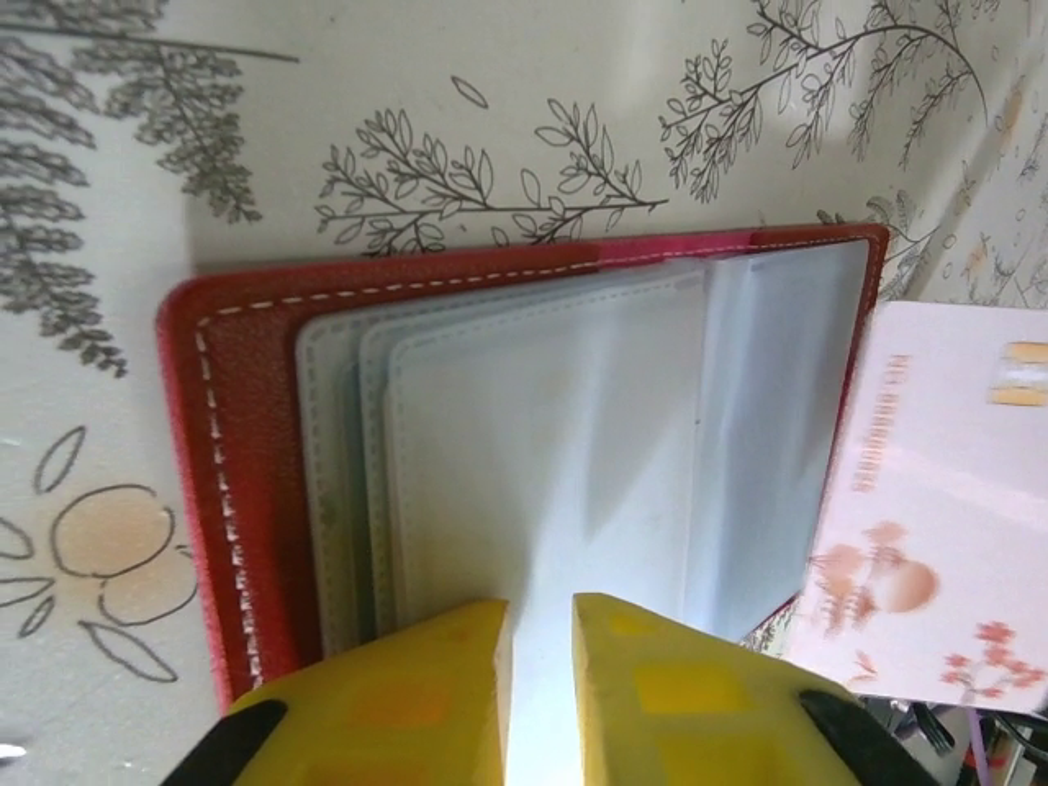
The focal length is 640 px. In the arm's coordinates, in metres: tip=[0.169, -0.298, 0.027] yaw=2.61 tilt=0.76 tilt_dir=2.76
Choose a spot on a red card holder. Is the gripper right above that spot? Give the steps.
Red card holder: at (244, 459)
Going straight down, the gripper lands at: (516, 609)
Offset right in the image ≈ -0.034 m
Offset up in the image ≈ 0.036 m
Image right, in the arm's axes = (cos(yaw), sin(yaw)) = (cos(2.61), sin(2.61)) = (-0.862, 0.507)
Image up, in the arm's axes = (-sin(yaw), cos(yaw)) = (-0.507, -0.862)
Move = offset right × image right + offset up × image up = -0.034 × (-0.862, 0.507) + 0.036 × (-0.507, -0.862) = (0.011, -0.048) m
New position = tip + move = (0.169, -0.298) + (0.011, -0.048) = (0.180, -0.346) m
Distance to move = √(0.011² + (-0.048)²) = 0.049 m
Lined up (within 0.02 m)? 0.049 ≥ 0.02, so no
